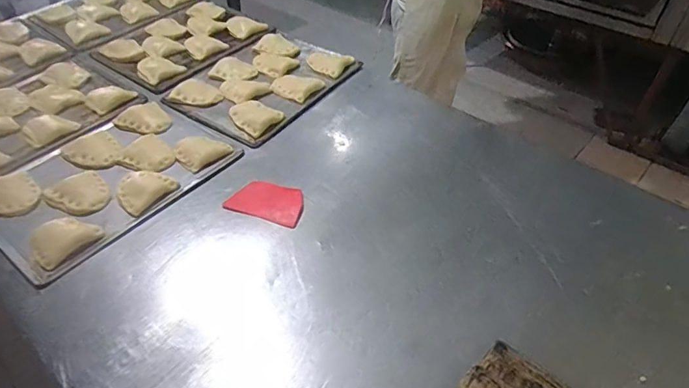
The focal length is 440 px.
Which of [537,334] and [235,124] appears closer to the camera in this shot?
[537,334]

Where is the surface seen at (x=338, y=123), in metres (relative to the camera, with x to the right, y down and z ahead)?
(-0.014, -0.169, 1.055)

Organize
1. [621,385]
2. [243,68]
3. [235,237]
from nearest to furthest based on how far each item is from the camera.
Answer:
[621,385]
[235,237]
[243,68]

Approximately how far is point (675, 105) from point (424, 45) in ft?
5.132

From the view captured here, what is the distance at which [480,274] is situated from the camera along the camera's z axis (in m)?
0.764

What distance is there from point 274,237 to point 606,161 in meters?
2.175

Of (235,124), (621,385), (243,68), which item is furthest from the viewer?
(243,68)

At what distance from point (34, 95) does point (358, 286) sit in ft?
3.189

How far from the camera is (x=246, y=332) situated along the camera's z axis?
2.216 feet

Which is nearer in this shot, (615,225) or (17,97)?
(615,225)

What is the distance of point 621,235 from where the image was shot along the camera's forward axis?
2.800 ft

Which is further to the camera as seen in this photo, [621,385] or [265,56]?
[265,56]

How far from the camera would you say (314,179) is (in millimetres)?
913

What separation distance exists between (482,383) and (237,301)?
0.383 metres

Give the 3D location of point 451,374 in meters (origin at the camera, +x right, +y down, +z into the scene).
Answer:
(0.158, 0.264, 0.655)

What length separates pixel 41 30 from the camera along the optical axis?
135.8cm

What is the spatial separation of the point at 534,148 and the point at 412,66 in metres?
0.675

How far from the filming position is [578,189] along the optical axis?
0.960 meters

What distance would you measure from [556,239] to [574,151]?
6.082ft

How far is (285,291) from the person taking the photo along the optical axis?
28.57 inches

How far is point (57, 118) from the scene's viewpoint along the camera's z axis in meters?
1.048

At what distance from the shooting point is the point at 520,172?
99.2 centimetres

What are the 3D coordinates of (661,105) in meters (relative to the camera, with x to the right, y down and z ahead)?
(1.628, -0.452, 2.266)
